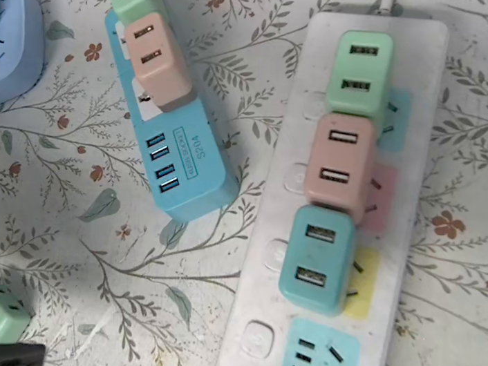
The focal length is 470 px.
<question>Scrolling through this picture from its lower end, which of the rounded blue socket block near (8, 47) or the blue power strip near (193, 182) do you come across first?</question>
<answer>The blue power strip</answer>
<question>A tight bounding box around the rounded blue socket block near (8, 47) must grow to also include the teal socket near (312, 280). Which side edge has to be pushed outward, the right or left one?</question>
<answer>Right</answer>
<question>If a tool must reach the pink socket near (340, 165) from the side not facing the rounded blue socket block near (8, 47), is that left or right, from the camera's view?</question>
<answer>Right</answer>
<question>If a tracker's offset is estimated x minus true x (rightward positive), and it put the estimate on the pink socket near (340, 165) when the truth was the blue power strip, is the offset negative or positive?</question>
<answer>Positive</answer>
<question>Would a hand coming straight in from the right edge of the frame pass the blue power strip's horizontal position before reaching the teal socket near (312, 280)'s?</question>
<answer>No</answer>
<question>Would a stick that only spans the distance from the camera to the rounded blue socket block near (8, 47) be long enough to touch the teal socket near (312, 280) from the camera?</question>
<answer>Yes</answer>
